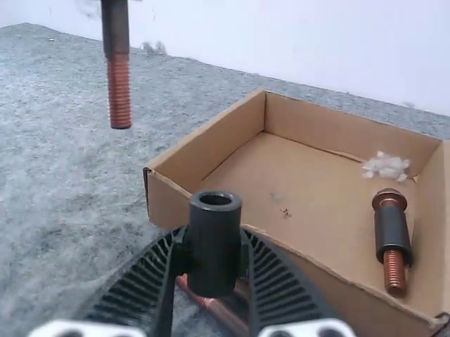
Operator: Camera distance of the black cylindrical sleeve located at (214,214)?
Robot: 10.2 centimeters
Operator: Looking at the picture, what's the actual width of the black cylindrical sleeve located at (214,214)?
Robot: 1.7 centimeters
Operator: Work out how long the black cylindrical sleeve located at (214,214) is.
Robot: 3.7 centimeters
